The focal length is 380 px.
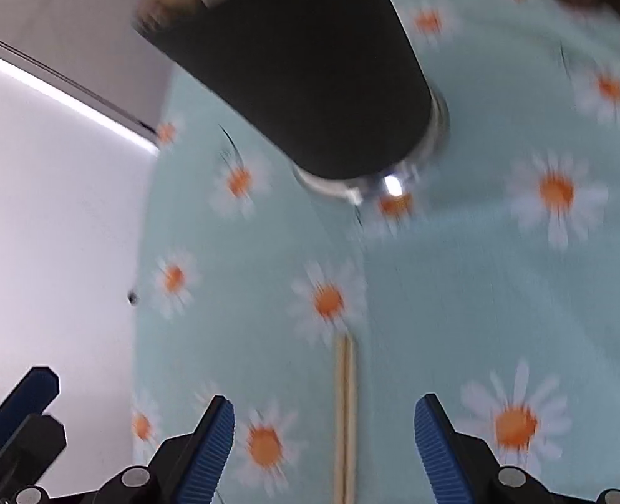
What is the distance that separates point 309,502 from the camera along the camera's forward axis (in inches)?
7.91

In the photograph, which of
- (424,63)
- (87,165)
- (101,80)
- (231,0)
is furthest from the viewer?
(87,165)

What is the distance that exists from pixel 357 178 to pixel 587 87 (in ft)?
0.580

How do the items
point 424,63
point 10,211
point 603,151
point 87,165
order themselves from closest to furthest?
point 603,151
point 424,63
point 10,211
point 87,165

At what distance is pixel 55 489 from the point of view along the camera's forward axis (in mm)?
982

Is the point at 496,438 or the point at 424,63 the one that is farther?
the point at 424,63

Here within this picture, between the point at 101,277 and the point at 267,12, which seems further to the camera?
the point at 101,277

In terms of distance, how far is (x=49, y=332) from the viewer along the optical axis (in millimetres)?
1165

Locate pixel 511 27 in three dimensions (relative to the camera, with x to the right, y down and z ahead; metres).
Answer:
(0.153, -0.184, 0.234)

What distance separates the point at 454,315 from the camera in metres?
0.198

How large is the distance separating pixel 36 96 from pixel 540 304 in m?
1.740

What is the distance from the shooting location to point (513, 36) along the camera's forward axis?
23.1 cm

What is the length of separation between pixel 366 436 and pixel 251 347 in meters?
0.101

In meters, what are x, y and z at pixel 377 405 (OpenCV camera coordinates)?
(0.038, 0.086, 0.202)

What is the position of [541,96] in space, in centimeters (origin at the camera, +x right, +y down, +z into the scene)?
(15.1, -11.0, 20.7)

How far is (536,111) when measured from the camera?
0.207 metres

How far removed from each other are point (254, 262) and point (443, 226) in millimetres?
136

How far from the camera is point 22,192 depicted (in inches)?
44.84

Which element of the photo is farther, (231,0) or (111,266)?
(111,266)

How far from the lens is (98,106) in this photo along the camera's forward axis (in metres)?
1.409

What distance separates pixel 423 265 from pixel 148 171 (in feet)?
5.851

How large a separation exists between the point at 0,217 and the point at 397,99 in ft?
4.739

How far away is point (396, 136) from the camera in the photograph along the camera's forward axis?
0.693 ft
